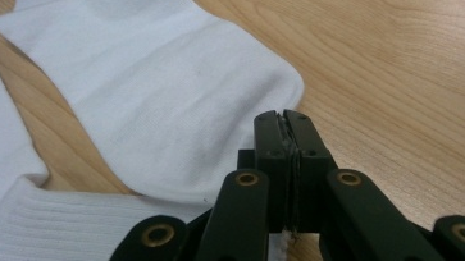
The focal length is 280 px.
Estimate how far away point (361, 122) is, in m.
0.12
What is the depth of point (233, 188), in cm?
6.5
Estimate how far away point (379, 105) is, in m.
0.12
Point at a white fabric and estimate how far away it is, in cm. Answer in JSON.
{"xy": [167, 78], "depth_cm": 13.7}
